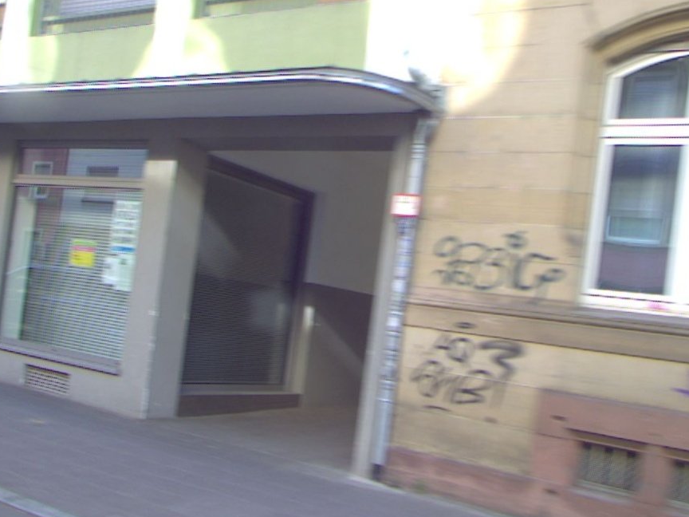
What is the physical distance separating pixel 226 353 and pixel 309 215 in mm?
4456

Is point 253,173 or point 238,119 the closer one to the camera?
point 238,119

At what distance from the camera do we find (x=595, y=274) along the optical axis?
21.7 ft

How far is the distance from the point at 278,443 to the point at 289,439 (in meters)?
0.51

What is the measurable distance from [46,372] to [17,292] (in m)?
1.54

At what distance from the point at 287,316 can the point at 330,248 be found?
3.78 feet

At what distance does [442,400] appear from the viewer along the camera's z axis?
681 centimetres

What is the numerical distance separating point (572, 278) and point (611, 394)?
0.97 m

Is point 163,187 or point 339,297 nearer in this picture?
point 163,187

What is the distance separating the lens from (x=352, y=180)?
12067 mm

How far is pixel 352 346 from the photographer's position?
1228 cm

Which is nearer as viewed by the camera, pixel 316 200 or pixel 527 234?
pixel 527 234

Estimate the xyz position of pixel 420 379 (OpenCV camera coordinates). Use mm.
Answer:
(683, 1043, 6957)

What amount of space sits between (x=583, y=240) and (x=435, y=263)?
4.32ft

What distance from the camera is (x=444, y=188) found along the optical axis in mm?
7156

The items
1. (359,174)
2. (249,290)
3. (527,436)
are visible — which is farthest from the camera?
(249,290)

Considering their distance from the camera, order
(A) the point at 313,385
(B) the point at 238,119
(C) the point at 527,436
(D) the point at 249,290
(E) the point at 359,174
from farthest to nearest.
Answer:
(D) the point at 249,290 > (E) the point at 359,174 > (A) the point at 313,385 > (B) the point at 238,119 > (C) the point at 527,436

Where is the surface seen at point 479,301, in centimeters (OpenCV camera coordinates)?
(117, 36, 679)

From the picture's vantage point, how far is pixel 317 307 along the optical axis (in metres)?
11.4

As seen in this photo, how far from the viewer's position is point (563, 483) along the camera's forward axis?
20.1 feet

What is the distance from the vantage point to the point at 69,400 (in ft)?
30.7

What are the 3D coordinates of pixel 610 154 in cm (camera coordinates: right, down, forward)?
(229, -85, 679)

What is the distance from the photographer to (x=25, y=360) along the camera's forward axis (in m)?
9.94
